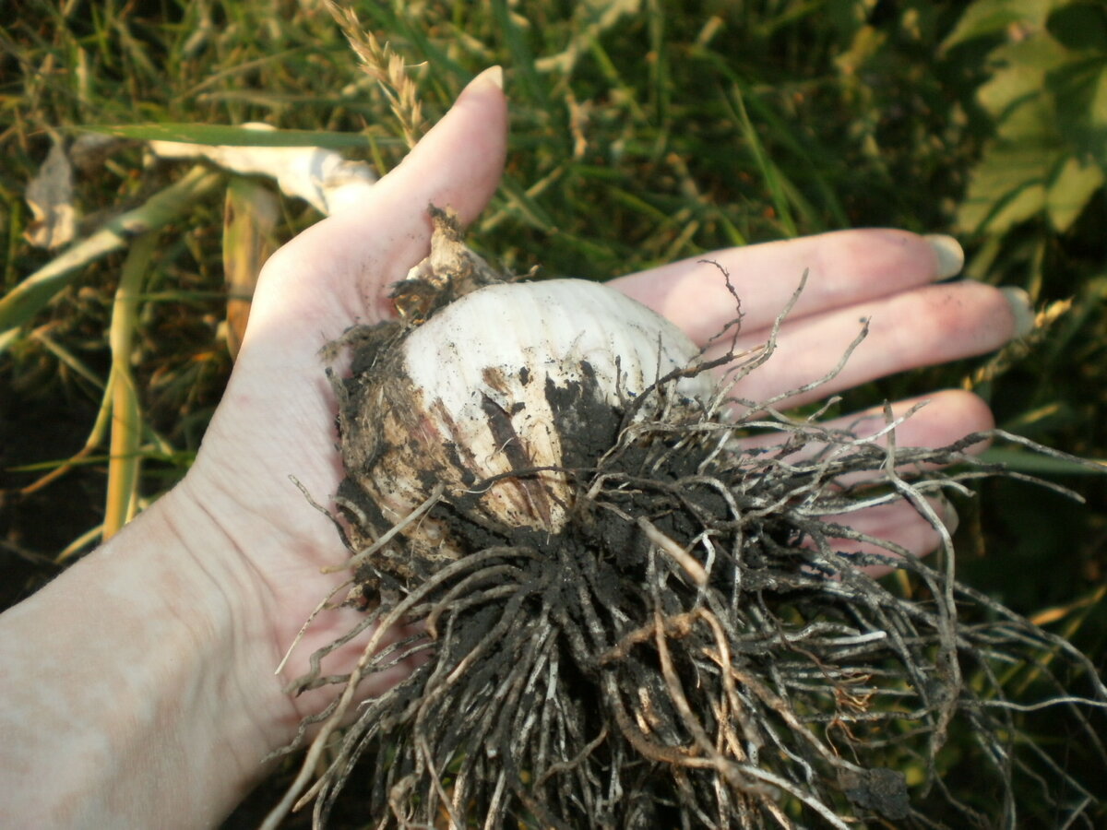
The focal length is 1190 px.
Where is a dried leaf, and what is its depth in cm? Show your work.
Location: (284, 168)
Edge pixels: (151, 142), (371, 186)
Span in the image = sqrt((371 - 151)^2 + (186 - 142)^2) = 224 px
Actual span ≈ 5.8 cm
Distance = focal length * actual span / span in the image = 1190 * 5.8 / 224 = 30.8 cm
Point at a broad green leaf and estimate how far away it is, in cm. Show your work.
Location: (232, 135)
Edge pixels: (76, 128), (394, 142)
Span in the image = sqrt((394 - 76)^2 + (142 - 128)^2) = 318 px
Actual span ≈ 7.5 cm
Distance = focal length * actual span / span in the image = 1190 * 7.5 / 318 = 28.1 cm
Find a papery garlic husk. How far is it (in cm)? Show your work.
Location: (503, 405)
Edge pixels: (350, 475), (672, 326)
Span in the image = sqrt((672 - 350)^2 + (475 - 326)^2) = 355 px
Actual span ≈ 7.4 cm
Distance = focal length * actual span / span in the image = 1190 * 7.4 / 355 = 24.8 cm
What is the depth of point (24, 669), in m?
0.243
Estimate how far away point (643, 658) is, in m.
0.241
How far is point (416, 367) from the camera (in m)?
0.249
